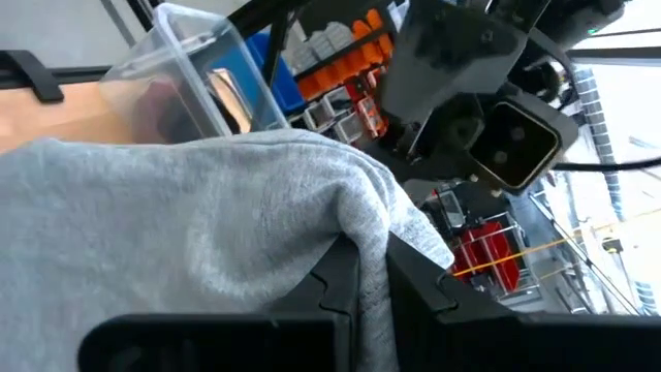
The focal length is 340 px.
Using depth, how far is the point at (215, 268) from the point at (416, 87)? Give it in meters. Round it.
0.12 m.
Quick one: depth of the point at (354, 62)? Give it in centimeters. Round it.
262 cm.
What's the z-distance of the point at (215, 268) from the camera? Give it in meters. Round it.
0.13 m.
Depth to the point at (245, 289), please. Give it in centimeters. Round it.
13 cm.
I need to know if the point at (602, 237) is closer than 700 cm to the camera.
Yep.
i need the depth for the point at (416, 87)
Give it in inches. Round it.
6 in.
